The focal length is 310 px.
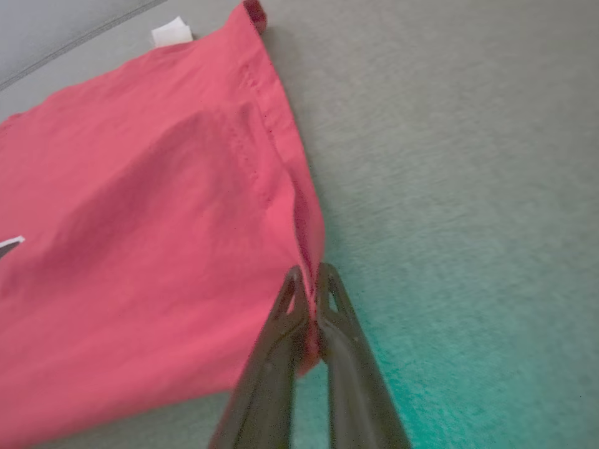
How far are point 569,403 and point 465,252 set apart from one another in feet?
0.186

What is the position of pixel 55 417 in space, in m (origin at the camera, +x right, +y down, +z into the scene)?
(-0.093, 0.073, 0.111)

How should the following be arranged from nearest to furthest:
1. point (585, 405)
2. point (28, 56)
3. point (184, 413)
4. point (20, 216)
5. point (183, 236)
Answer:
1. point (585, 405)
2. point (184, 413)
3. point (183, 236)
4. point (20, 216)
5. point (28, 56)

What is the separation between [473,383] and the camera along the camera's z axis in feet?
0.313

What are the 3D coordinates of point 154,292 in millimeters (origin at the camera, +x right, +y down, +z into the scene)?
(-59, 28, 125)

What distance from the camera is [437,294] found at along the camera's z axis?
110 mm

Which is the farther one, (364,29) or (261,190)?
(364,29)

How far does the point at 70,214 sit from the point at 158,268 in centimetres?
5.0

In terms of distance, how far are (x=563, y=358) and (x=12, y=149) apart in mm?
308

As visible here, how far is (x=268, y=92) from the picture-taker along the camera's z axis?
164 mm

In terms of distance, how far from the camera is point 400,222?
12.4 cm

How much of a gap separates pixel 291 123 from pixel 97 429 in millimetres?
154

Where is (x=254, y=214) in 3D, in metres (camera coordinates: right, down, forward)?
(-0.019, -0.004, 0.130)

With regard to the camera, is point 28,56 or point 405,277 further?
point 28,56

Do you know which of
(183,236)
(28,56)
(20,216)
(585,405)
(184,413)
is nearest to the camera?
(585,405)

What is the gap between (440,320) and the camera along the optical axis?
0.106m

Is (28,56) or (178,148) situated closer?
(178,148)

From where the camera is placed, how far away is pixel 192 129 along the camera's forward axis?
14.8 centimetres

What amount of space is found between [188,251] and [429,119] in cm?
12.2

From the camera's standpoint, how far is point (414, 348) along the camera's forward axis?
4.12 inches

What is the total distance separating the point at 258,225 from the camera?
0.127 meters

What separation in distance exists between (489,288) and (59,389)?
168mm

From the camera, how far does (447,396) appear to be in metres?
0.095
